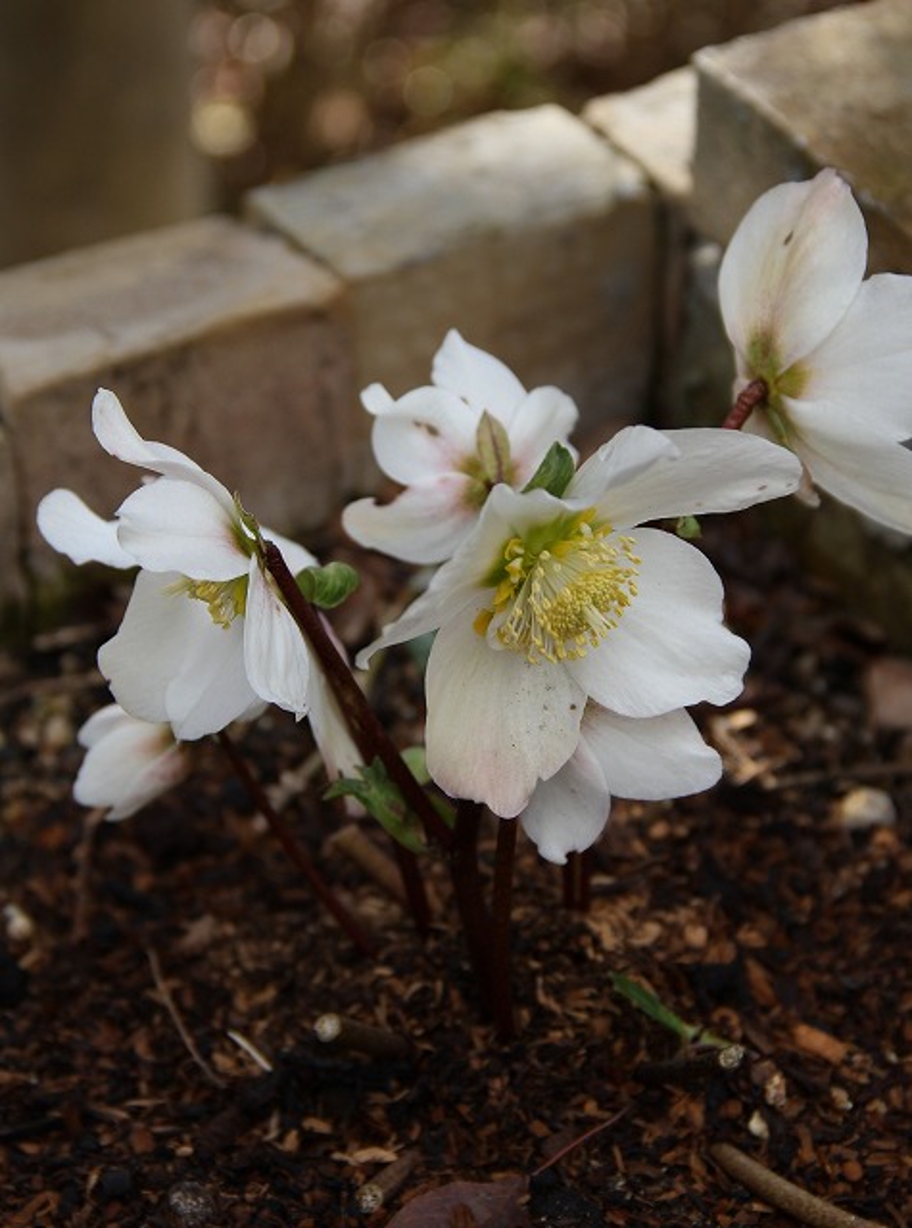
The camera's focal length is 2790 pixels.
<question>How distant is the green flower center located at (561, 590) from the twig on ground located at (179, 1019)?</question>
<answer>161 mm.</answer>
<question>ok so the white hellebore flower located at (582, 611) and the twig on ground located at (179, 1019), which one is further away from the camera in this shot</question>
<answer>The twig on ground.</answer>
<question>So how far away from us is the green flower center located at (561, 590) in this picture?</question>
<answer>446 mm.</answer>
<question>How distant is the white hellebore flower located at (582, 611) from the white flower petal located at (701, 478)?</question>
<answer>29 mm.</answer>
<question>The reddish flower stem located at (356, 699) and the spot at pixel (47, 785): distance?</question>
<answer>177 mm.</answer>
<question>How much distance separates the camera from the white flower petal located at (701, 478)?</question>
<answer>441 mm.</answer>
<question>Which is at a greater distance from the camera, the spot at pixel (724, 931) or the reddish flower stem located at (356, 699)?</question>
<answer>The spot at pixel (724, 931).</answer>
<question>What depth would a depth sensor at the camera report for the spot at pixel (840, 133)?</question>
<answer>640 mm.</answer>
